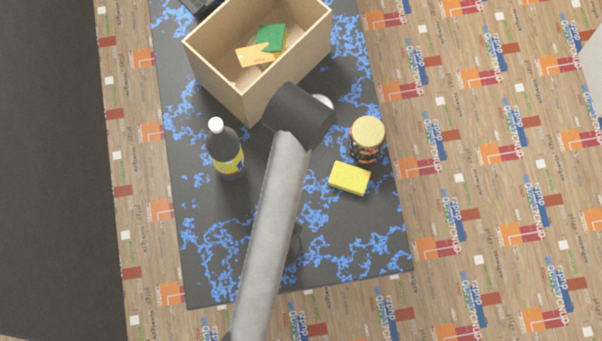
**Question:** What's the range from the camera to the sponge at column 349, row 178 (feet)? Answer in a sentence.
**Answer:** The sponge at column 349, row 178 is at a depth of 6.1 feet.

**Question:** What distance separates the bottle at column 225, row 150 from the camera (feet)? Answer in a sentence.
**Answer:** The distance between the lens and the bottle at column 225, row 150 is 5.6 feet.

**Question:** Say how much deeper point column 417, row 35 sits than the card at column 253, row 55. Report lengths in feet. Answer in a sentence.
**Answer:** From the viewpoint, point column 417, row 35 is farther than the card at column 253, row 55 by approximately 3.8 feet.

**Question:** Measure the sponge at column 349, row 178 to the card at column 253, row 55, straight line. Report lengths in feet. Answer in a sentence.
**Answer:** The 3D distance between the sponge at column 349, row 178 and the card at column 253, row 55 comes to 1.3 feet.

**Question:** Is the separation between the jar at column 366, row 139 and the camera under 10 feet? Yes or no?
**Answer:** yes

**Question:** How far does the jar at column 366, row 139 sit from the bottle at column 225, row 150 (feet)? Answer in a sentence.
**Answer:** The real-world distance between the bottle at column 225, row 150 and the jar at column 366, row 139 is approximately 1.1 feet.

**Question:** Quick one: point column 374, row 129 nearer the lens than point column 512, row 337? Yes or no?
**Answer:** yes

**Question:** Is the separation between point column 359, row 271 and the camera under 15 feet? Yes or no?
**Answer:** yes

